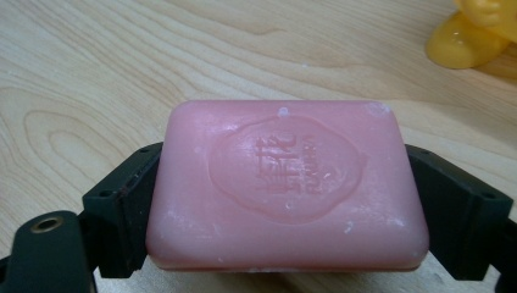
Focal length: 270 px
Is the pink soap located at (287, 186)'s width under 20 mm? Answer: no
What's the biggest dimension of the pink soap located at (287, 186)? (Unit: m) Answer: 0.071 m end to end.
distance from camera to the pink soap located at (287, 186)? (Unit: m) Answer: I'd say 0.069 m.
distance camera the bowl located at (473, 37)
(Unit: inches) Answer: Looks like 5.3 in.
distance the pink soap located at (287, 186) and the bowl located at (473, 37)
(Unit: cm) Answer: 13.9 cm
